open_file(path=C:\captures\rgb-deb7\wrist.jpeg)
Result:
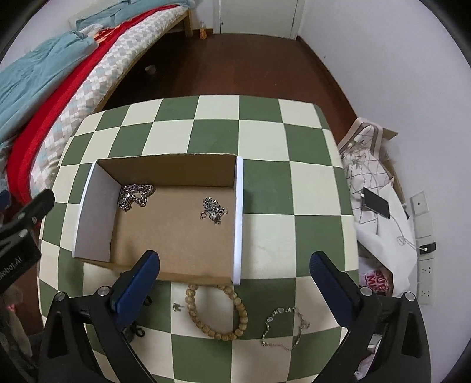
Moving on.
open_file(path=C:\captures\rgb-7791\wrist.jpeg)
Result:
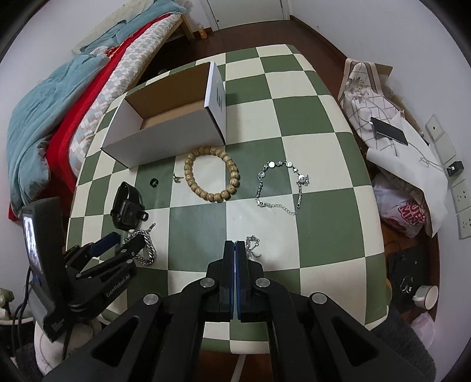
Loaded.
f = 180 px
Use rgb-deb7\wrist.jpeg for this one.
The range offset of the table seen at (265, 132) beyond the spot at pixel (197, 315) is 0.095 m.
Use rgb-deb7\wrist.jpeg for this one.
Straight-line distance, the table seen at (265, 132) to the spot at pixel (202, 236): 0.182 m.
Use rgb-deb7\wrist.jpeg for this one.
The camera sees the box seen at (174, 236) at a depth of 0.212 m.
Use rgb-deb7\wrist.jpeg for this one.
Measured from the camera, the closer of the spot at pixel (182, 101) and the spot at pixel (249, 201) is the spot at pixel (249, 201).
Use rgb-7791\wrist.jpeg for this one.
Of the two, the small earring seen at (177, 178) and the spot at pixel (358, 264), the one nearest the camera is the spot at pixel (358, 264).
